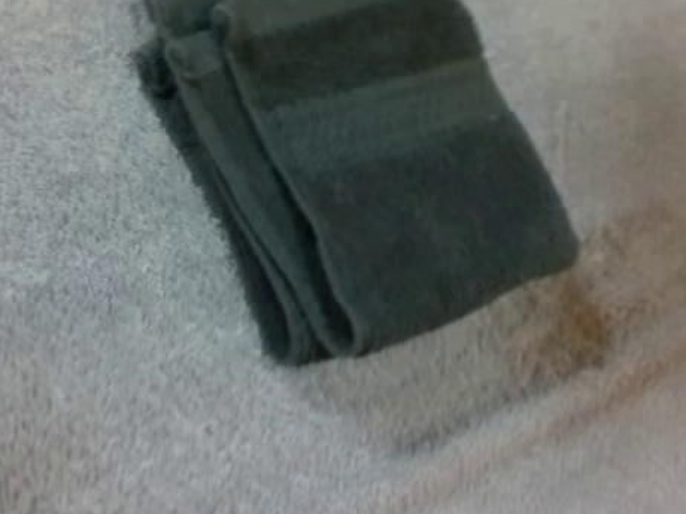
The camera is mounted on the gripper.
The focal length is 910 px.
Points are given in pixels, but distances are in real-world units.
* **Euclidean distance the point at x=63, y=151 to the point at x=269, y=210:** 6.6cm
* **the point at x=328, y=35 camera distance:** 33.3cm
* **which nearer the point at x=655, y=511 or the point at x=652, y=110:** the point at x=655, y=511
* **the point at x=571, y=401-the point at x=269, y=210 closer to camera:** the point at x=269, y=210
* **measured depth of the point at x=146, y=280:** 28.7cm
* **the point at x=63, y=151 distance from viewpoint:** 28.8cm
